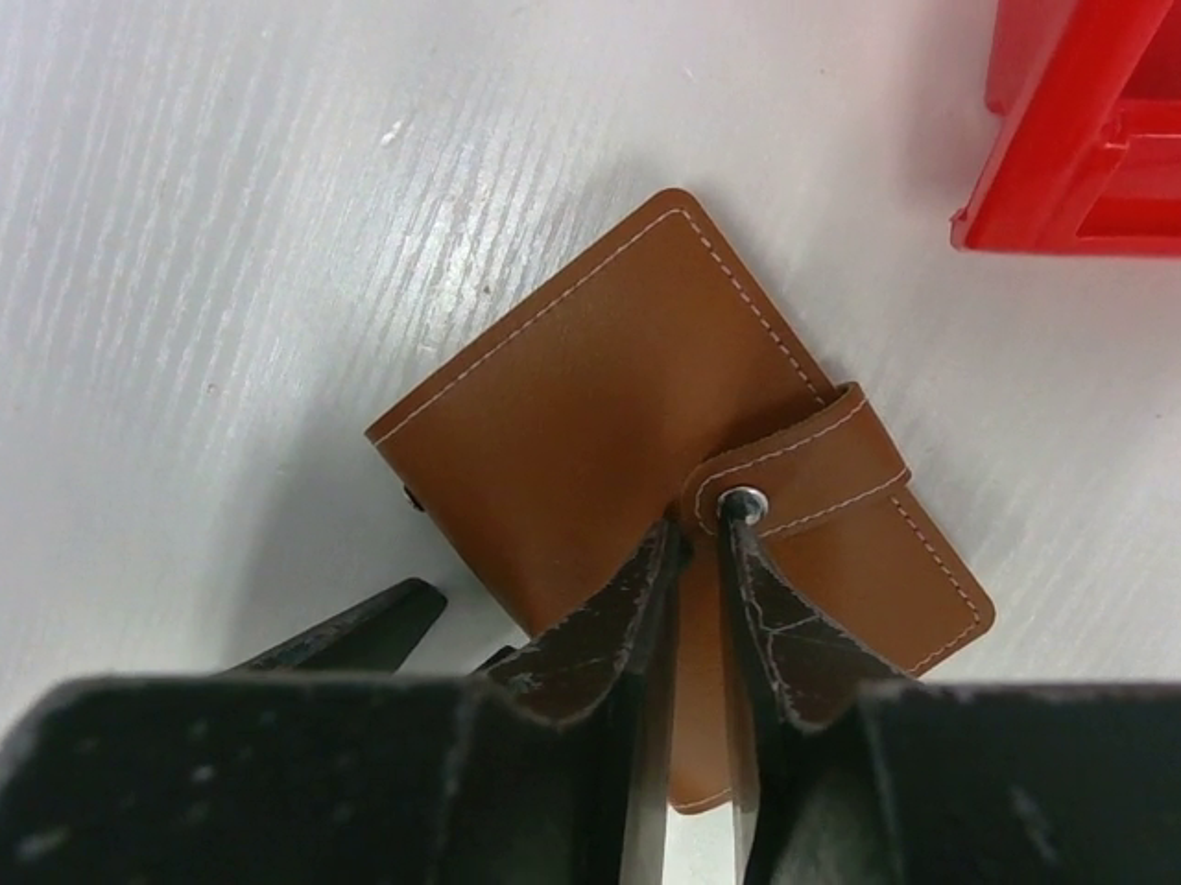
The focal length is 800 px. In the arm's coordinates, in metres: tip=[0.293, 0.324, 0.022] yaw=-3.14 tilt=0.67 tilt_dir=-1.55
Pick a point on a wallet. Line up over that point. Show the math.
Wallet: pixel (639, 397)
Where the gripper would land: (694, 528)
Gap right in the image ≈ -0.011 m
Gap up in the image ≈ 0.024 m
Image right, in the arm's axes = (cos(yaw), sin(yaw)) = (cos(-3.14), sin(-3.14)) = (-1.000, -0.002)
Image up, in the arm's axes = (-sin(yaw), cos(yaw)) = (0.002, -1.000)
Move = gap right * image right + gap up * image up = -0.011 * (-1.000, -0.002) + 0.024 * (0.002, -1.000) = (0.011, -0.024) m
Goal = tip + move = (0.293, 0.324) + (0.011, -0.024) = (0.304, 0.300) m
Length of the move = sqrt(0.011^2 + (-0.024)^2) = 0.026 m
Already lined up (within 0.02 m)? 0.026 >= 0.02, so no
